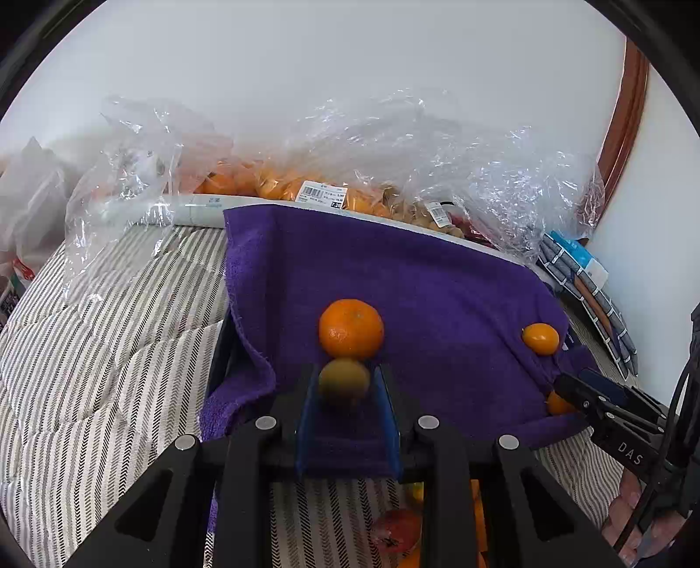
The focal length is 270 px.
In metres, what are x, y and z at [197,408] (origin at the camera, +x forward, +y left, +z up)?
(0.123, 0.082, -0.058)

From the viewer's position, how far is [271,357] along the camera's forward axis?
0.473ft

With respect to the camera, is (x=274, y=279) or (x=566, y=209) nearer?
(x=274, y=279)

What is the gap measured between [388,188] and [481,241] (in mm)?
146

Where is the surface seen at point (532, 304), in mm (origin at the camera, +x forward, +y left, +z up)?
(272, -228, -3)

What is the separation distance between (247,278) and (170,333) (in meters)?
0.067

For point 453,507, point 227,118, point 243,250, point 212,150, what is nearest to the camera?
point 453,507

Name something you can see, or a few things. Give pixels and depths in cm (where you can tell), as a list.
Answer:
- purple towel [437,297]: 23.9 cm
- striped bedding [109,349]
- small yellow-green fruit [343,380]: 12.6 cm
- orange mandarin [351,328]: 15.2 cm

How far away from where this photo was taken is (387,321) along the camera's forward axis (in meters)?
0.201

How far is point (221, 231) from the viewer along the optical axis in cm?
24.8

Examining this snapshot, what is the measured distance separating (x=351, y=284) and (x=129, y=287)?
0.188m

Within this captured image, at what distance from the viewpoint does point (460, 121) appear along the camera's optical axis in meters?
0.312

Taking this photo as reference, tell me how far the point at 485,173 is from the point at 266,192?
30.9 centimetres

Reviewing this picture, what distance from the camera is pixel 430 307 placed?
226 mm

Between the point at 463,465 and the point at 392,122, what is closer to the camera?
the point at 463,465

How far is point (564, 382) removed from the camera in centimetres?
15.1

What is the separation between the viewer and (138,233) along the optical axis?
0.695 ft

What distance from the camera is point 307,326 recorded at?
0.178 m
